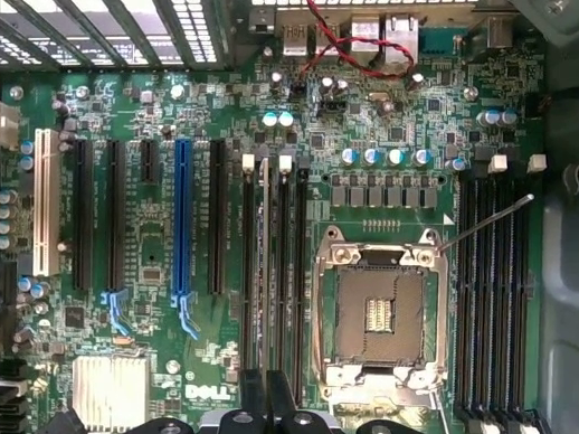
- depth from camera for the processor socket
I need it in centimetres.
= 25.7
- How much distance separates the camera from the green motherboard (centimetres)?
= 26.7
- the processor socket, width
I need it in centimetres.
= 7.8
